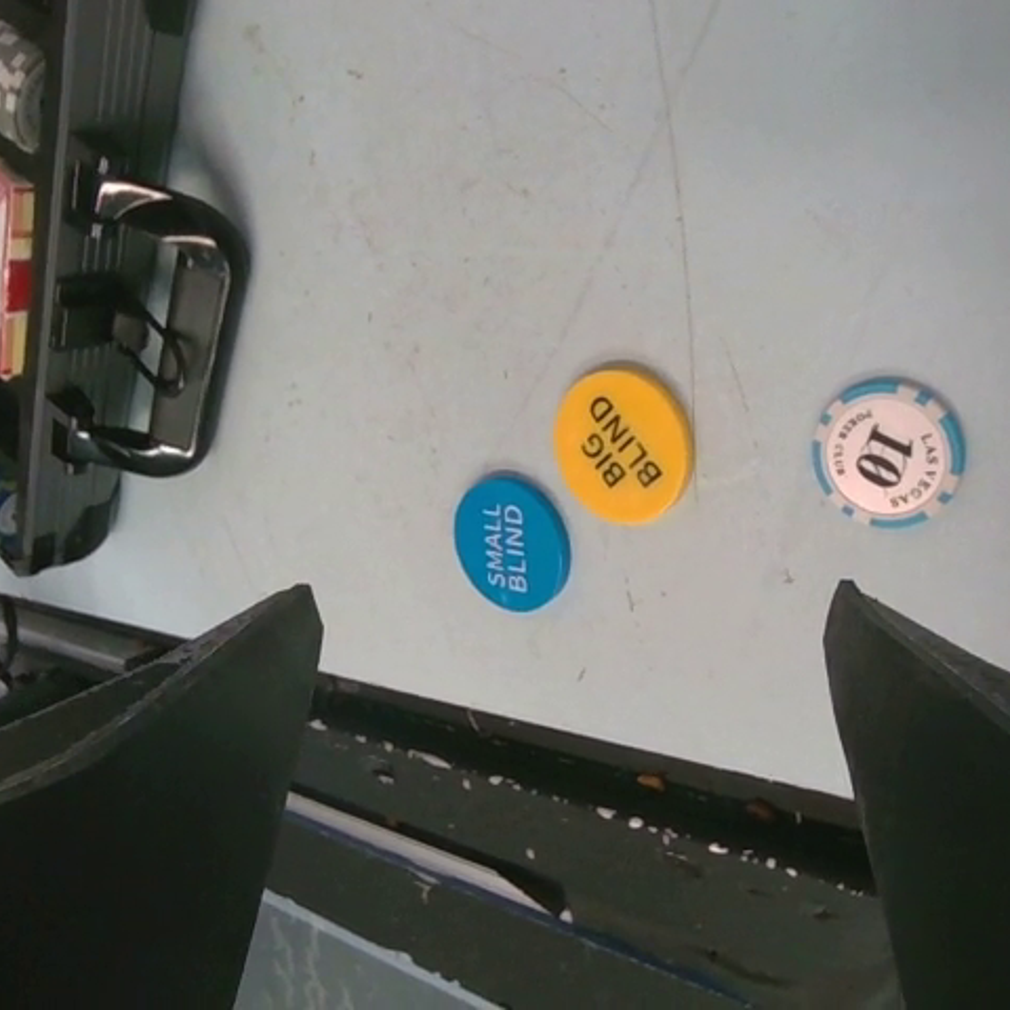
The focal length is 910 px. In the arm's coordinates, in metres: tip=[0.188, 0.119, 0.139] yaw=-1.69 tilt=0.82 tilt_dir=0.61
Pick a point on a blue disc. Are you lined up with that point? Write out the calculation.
Blue disc: pixel (512, 537)
Spot straight below the gripper: (846, 448)
Offset right in the picture ≈ -0.117 m
Offset up in the picture ≈ -0.049 m
Picture right, in the arm's axes = (cos(yaw), sin(yaw)) = (cos(-1.69), sin(-1.69)) = (-0.119, -0.993)
Picture up, in the arm's axes = (-sin(yaw), cos(yaw)) = (0.993, -0.119)
Move = offset right · picture right + offset up · picture up = -0.117 · (-0.119, -0.993) + (-0.049) · (0.993, -0.119) = (-0.035, 0.122) m
New position = tip + move = (0.188, 0.119) + (-0.035, 0.122) = (0.153, 0.241) m
Distance to move = √((-0.035)² + 0.122²) = 0.127 m
Lined up (within 0.02 m)? 0.127 ≥ 0.02, so no
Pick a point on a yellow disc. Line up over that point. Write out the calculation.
Yellow disc: pixel (623, 440)
Spot straight below the gripper: (846, 448)
Offset right in the picture ≈ -0.071 m
Offset up in the picture ≈ -0.007 m
Picture right, in the arm's axes = (cos(yaw), sin(yaw)) = (cos(-1.69), sin(-1.69)) = (-0.119, -0.993)
Picture up, in the arm's axes = (-sin(yaw), cos(yaw)) = (0.993, -0.119)
Move = offset right · picture right + offset up · picture up = -0.071 · (-0.119, -0.993) + (-0.007) · (0.993, -0.119) = (0.001, 0.071) m
New position = tip + move = (0.188, 0.119) + (0.001, 0.071) = (0.189, 0.190) m
Distance to move = √(0.001² + 0.071²) = 0.071 m
Lined up before moving (within 0.02 m)? 0.071 ≥ 0.02, so no
